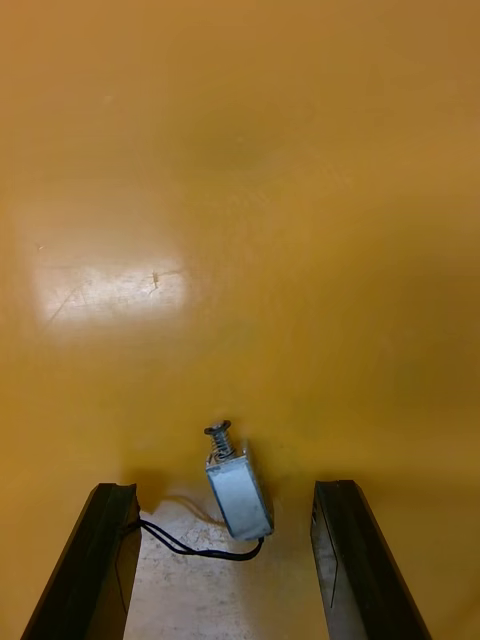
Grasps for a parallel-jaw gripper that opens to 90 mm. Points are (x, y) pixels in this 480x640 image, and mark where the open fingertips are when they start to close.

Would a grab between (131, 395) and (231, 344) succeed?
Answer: No

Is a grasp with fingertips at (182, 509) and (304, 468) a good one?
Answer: Yes

